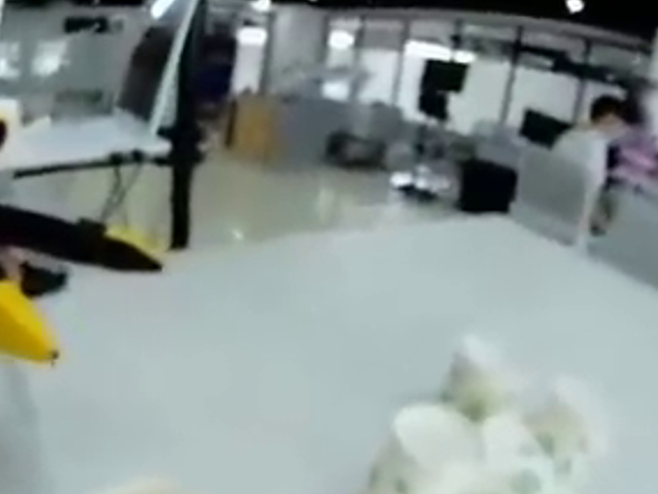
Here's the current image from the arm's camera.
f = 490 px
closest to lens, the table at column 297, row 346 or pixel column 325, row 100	the table at column 297, row 346
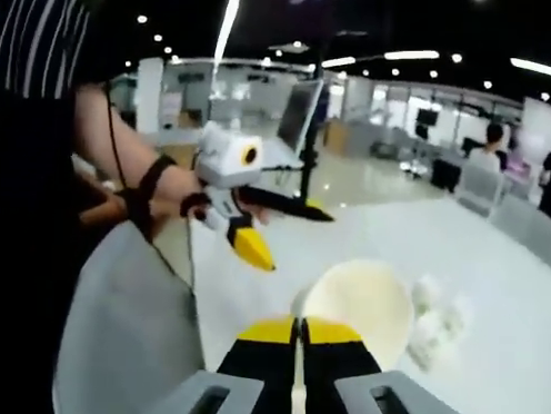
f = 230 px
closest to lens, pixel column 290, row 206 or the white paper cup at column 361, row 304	the white paper cup at column 361, row 304
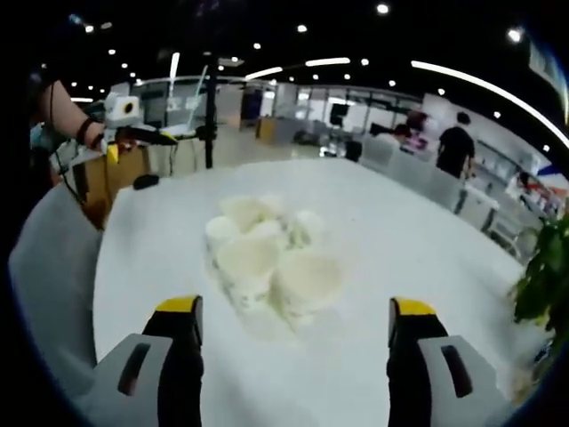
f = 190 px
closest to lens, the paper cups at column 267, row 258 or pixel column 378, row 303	the paper cups at column 267, row 258
